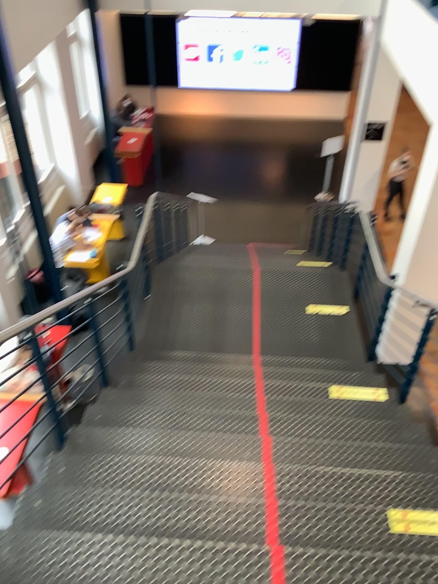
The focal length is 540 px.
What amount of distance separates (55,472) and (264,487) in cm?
126

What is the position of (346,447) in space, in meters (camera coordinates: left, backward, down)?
(-0.73, -3.09, 0.89)

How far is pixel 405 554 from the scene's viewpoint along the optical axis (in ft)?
7.08

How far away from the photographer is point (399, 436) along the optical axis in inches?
128

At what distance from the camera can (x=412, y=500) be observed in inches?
100

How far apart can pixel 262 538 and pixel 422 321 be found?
1799mm

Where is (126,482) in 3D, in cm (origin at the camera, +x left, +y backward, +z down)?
(45, -262, 93)

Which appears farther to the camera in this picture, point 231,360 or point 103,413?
point 231,360

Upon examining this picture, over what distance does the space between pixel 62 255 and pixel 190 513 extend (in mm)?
1485

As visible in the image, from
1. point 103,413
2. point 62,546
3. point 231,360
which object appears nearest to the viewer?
point 62,546

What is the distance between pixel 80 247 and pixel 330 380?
92.0 inches

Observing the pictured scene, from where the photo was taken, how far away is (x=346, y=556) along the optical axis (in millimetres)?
2132

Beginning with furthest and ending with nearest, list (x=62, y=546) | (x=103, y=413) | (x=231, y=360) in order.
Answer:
(x=231, y=360)
(x=103, y=413)
(x=62, y=546)

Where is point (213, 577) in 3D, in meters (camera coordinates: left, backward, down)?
(0.02, -2.01, 1.06)

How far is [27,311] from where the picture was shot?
2978 millimetres

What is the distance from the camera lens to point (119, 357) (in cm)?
464

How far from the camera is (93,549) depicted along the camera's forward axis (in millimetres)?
2096

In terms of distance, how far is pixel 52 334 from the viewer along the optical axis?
3.08 metres

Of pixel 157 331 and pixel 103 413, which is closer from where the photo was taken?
pixel 103 413

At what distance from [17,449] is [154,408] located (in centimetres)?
121

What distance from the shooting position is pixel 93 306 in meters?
3.95

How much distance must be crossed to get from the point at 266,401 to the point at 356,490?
1263 millimetres
